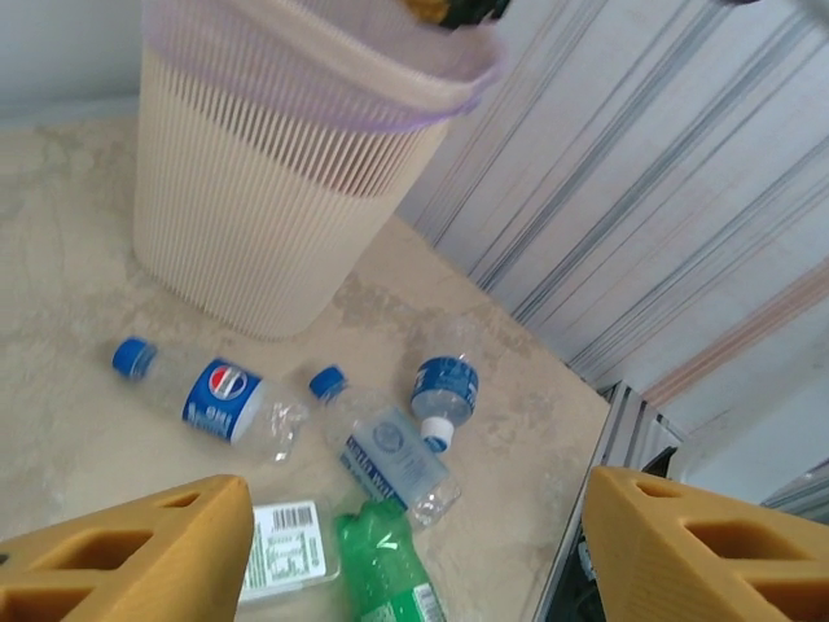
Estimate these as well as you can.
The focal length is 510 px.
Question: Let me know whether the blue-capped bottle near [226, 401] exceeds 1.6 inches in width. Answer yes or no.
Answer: yes

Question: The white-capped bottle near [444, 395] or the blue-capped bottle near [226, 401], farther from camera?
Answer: white-capped bottle

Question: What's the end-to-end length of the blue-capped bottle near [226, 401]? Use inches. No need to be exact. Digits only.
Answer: 6

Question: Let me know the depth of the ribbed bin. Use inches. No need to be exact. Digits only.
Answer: 14

